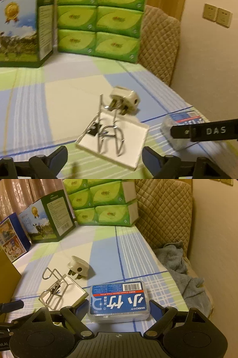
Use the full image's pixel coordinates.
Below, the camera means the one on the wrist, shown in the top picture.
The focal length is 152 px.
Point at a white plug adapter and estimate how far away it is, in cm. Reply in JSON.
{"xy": [125, 100], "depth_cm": 24.5}
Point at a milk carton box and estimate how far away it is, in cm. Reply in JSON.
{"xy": [7, 35], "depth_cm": 29.9}
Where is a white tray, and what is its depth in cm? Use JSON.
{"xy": [135, 138], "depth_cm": 22.7}
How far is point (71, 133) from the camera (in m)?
0.222
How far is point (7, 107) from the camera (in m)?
0.243
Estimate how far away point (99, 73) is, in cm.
37.7
